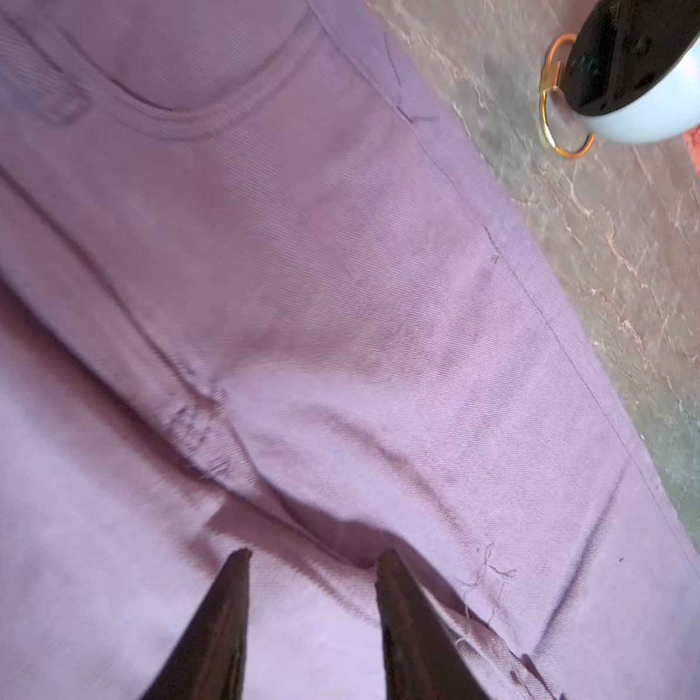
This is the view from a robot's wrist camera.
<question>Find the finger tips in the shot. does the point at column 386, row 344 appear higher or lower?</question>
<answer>The point at column 386, row 344 is higher in the shot.</answer>
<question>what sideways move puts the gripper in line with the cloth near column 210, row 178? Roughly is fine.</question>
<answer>From here, 43 millimetres to the left.</answer>
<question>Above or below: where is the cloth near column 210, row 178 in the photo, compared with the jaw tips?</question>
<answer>The cloth near column 210, row 178 appears above the jaw tips in the photo.</answer>
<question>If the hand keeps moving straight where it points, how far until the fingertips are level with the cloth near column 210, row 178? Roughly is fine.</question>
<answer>The cloth near column 210, row 178: 123 millimetres.</answer>
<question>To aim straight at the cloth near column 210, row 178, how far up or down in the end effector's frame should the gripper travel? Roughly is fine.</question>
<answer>Roughly 72 millimetres up.</answer>
